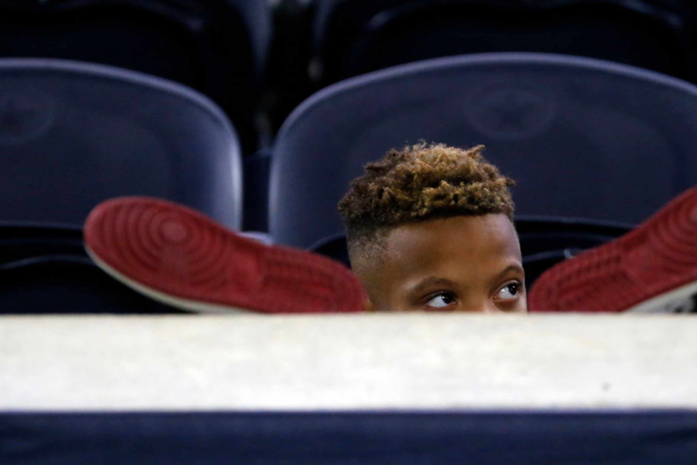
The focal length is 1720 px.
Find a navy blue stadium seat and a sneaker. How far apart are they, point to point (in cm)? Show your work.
Navy blue stadium seat: at (520, 131), depth ≈ 167.0 cm
Sneaker: at (211, 264), depth ≈ 131.0 cm
Offset in the image plane ≈ 28.2 cm
Depth offset = 167.0 − 131.0 = 36.0 cm
Straight-line distance = √(offset in the image plane² + depth offset²) = √(28.2² + 36.0²) = 45.7 cm
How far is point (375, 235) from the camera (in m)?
1.492
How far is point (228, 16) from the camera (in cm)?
190.8
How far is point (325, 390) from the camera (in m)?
0.913
